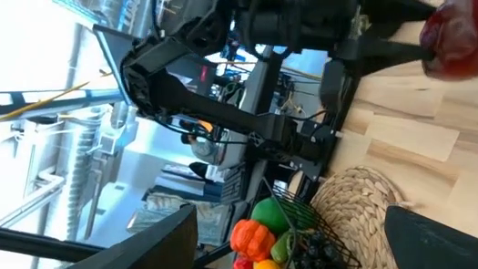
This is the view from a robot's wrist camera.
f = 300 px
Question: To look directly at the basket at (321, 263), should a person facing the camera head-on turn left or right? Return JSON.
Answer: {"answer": "left"}

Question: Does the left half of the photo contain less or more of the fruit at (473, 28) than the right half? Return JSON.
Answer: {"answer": "less"}

